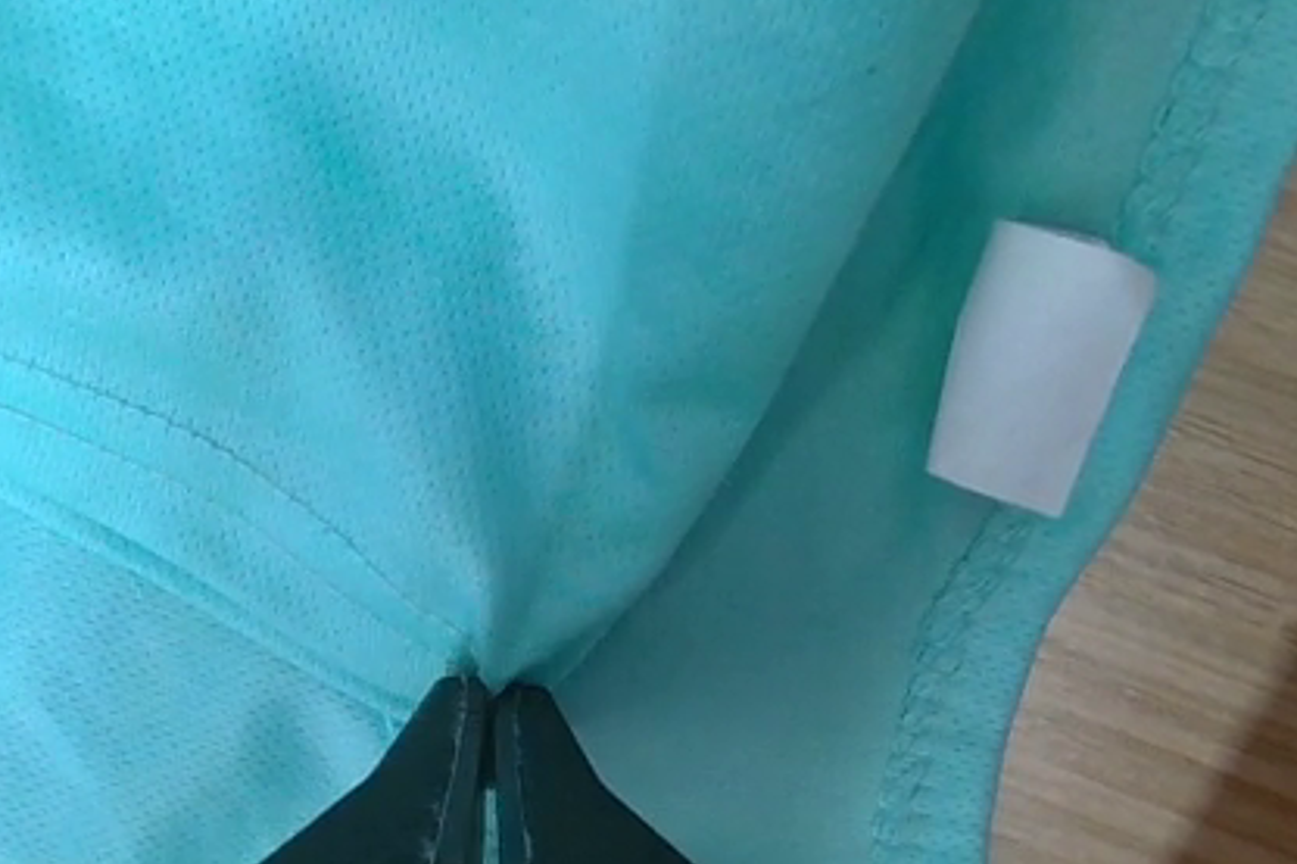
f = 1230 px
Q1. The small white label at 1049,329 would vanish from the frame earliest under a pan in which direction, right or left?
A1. left

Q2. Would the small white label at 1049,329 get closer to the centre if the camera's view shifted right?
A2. yes

